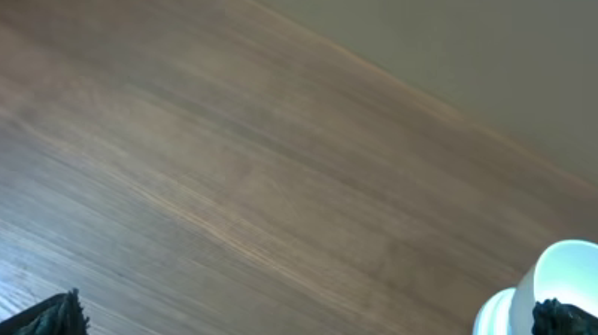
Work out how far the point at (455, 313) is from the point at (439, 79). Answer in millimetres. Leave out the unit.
337
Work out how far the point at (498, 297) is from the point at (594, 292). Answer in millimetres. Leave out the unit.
90
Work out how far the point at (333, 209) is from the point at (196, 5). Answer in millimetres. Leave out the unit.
344
